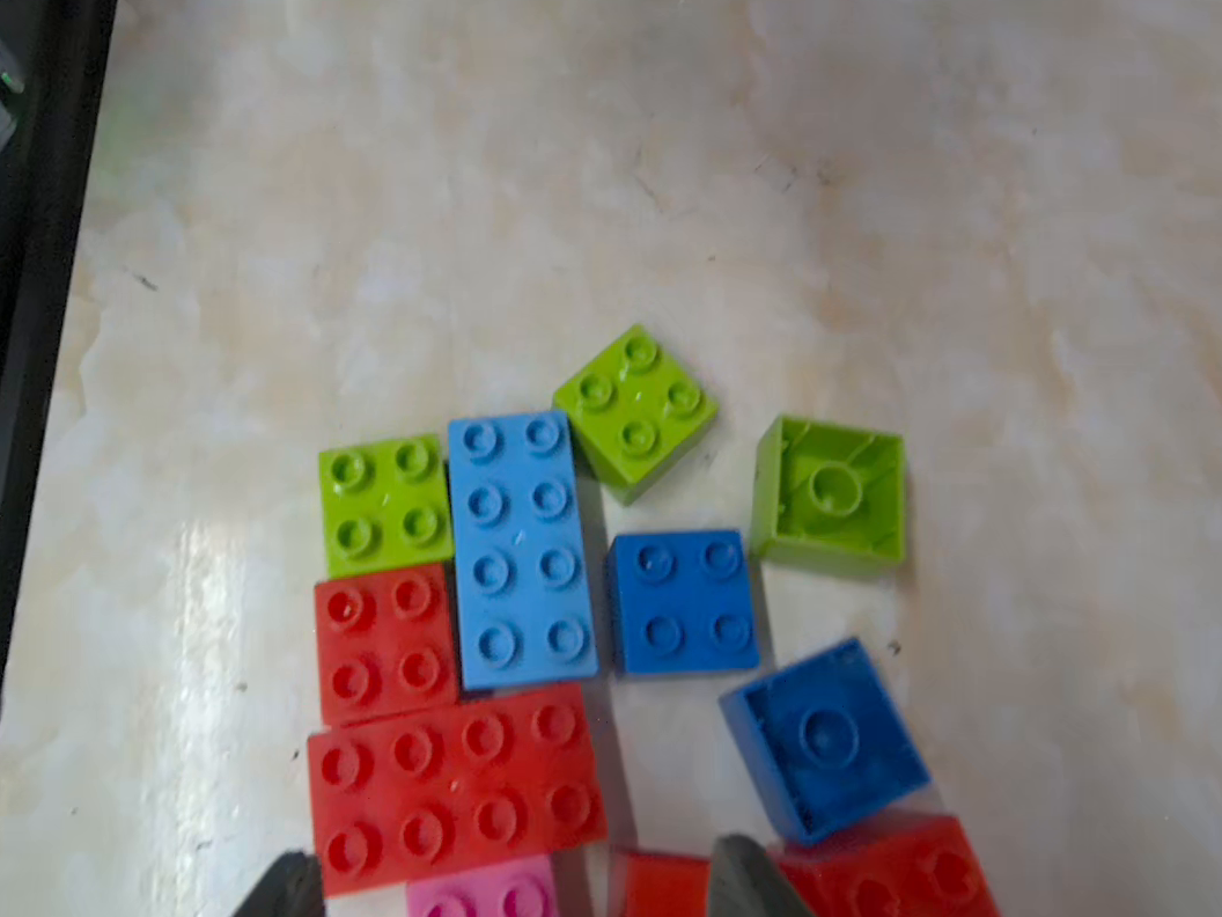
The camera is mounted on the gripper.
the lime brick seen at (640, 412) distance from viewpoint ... 20.4cm
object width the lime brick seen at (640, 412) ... 3.5cm
